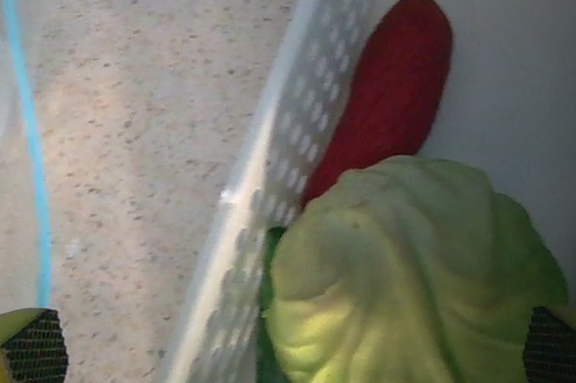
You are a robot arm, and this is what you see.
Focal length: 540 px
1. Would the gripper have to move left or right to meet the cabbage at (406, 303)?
Right
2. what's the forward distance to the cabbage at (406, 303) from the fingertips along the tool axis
4.4 cm
